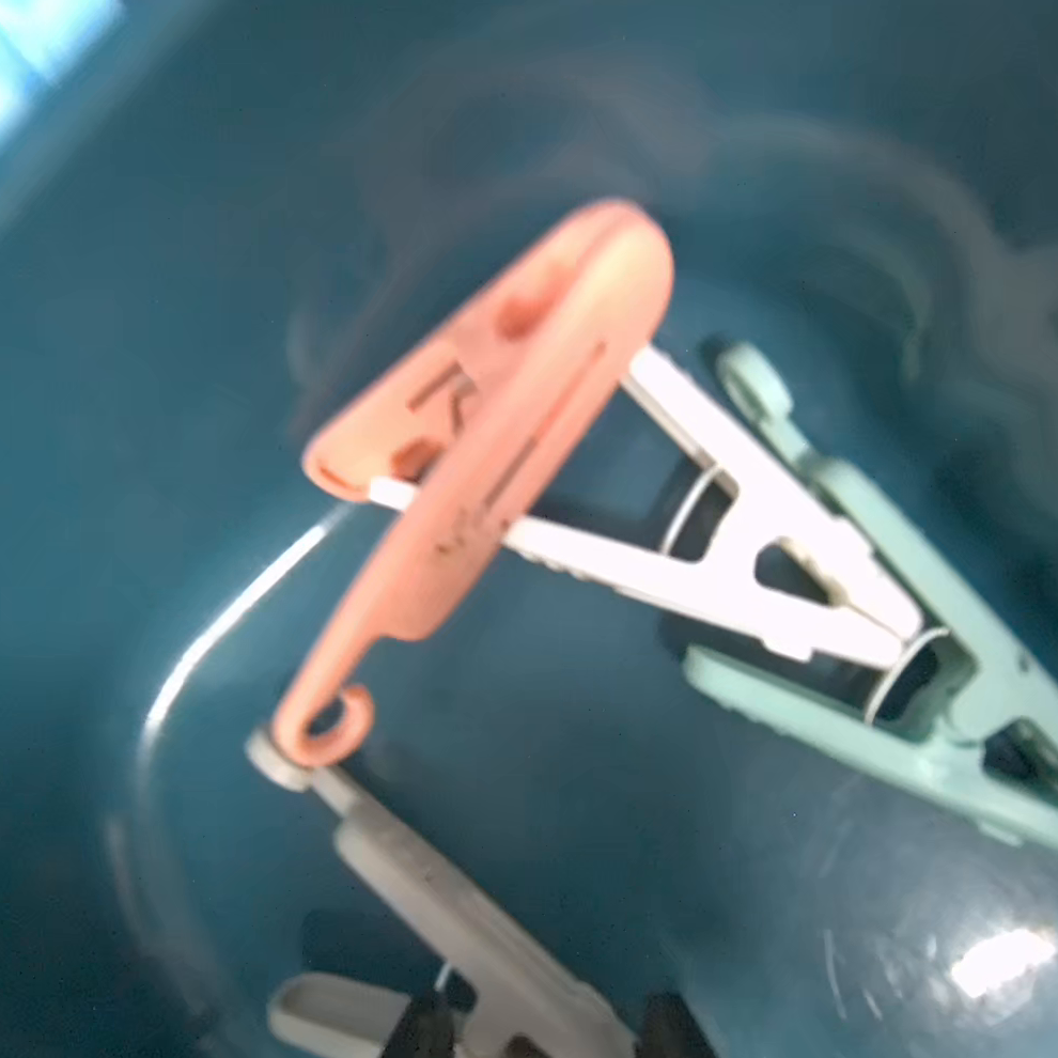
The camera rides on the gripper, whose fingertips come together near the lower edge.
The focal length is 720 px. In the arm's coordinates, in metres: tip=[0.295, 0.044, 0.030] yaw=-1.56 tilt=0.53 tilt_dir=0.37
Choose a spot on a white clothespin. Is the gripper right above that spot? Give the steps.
White clothespin: at (546, 1051)
Where the gripper would land: (581, 969)
Error right in the image ≈ -0.004 m
Error up in the image ≈ -0.009 m
Image right, in the arm's axes = (cos(yaw), sin(yaw)) = (cos(-1.56), sin(-1.56)) = (0.011, -1.000)
Image up, in the arm's axes = (-sin(yaw), cos(yaw)) = (1.000, 0.011)
Move = error right · image right + error up · image up = -0.004 · (0.011, -1.000) + (-0.009) · (1.000, 0.011) = (-0.009, 0.004) m
Goal = tip + move = (0.295, 0.044) + (-0.009, 0.004) = (0.286, 0.048) m
Distance to move = √((-0.009)² + 0.004²) = 0.010 m
Lined up (within 0.02 m)? 0.010 < 0.02, so yes
